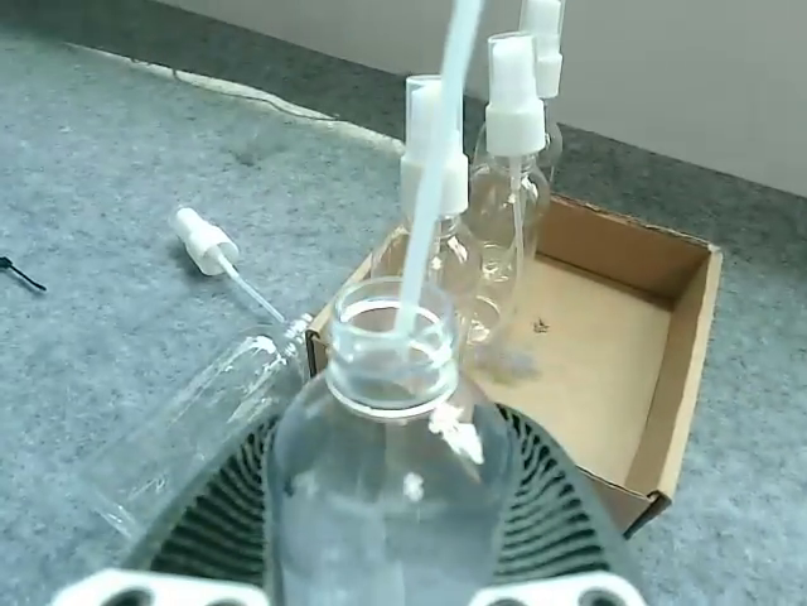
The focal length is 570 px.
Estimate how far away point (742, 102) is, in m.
0.39
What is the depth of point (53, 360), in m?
0.27
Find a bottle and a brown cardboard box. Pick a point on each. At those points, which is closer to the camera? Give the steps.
Bottle: pixel (391, 482), depth ≈ 9.5 cm
Brown cardboard box: pixel (623, 289), depth ≈ 32.4 cm
Comparison: 9.5 < 32.4
Closer: bottle
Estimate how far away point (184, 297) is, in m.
0.30
